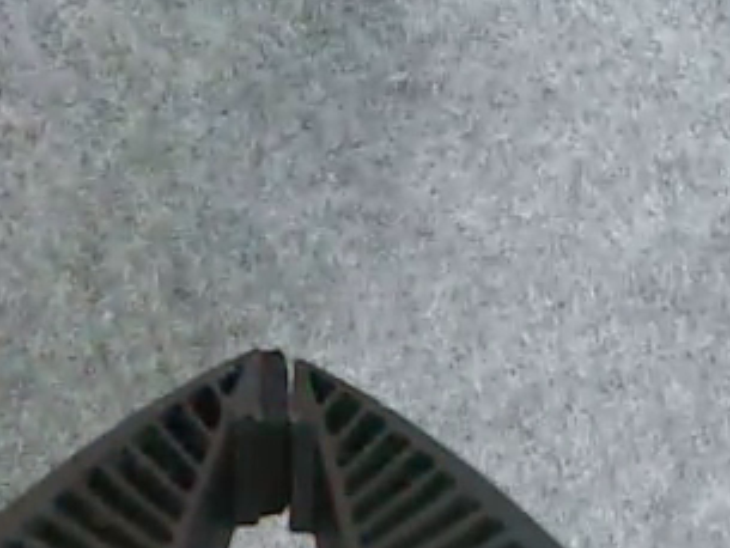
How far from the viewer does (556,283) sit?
0.978ft

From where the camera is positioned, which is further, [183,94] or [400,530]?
[183,94]

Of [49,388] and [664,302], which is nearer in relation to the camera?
[49,388]

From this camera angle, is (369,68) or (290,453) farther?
(369,68)

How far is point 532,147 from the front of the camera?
0.297 metres

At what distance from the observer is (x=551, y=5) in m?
0.301

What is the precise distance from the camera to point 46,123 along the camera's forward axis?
0.832 ft

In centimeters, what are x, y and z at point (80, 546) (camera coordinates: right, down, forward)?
(-2.6, 2.5, 9.9)

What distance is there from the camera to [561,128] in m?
0.301

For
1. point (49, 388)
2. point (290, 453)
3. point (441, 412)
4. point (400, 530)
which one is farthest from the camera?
point (441, 412)

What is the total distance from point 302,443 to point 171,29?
0.546ft

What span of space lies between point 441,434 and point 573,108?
0.098 metres

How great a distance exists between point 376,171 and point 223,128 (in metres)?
0.042

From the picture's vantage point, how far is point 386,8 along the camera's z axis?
0.933ft

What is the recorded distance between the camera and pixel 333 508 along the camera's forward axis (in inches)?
4.34

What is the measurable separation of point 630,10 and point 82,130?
0.525 ft

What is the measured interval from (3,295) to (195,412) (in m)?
0.138

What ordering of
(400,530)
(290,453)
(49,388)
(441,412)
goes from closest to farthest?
(400,530)
(290,453)
(49,388)
(441,412)

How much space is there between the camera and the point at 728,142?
0.319 meters

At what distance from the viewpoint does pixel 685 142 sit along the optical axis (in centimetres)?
31.4

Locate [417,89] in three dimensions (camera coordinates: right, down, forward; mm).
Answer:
(14, -49, 286)

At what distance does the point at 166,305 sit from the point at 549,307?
10.5 centimetres

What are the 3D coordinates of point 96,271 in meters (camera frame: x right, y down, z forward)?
(-0.064, -0.001, 0.256)
